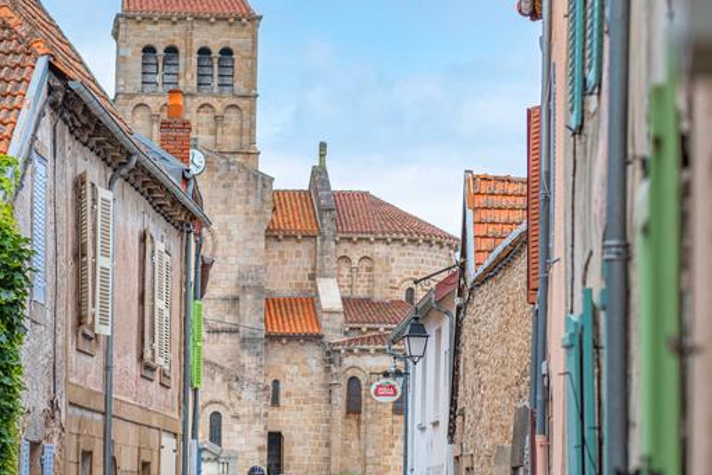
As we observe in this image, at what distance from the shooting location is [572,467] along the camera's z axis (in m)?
11.6

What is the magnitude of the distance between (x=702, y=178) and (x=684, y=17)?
1807 mm

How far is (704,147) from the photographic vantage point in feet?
15.9

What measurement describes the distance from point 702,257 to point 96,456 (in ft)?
56.0

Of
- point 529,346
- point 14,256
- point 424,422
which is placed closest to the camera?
point 14,256

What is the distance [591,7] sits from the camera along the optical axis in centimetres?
1106

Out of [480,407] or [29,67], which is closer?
[29,67]

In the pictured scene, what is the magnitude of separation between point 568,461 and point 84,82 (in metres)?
9.53

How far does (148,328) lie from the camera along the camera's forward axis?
2500 centimetres

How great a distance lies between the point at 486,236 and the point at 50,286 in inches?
408

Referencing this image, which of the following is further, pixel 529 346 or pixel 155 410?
pixel 155 410

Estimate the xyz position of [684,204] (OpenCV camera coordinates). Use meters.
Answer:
(1.00, -0.10, 5.60)

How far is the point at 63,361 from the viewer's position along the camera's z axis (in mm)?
19098

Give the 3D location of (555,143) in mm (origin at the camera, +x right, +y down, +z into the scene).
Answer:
(1659, -781, 15391)

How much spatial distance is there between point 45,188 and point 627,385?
11.0m

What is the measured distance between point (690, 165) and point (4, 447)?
37.2 feet

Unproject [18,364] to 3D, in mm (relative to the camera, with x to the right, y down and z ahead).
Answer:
(-2914, 1102, 16143)

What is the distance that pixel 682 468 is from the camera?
5.40m

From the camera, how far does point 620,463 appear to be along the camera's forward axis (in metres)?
8.33

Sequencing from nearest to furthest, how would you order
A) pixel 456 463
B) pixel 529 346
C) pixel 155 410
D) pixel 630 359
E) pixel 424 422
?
pixel 630 359, pixel 529 346, pixel 155 410, pixel 456 463, pixel 424 422

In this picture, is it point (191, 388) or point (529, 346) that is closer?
point (529, 346)

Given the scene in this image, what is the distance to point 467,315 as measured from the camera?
2839cm

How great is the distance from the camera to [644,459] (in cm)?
592
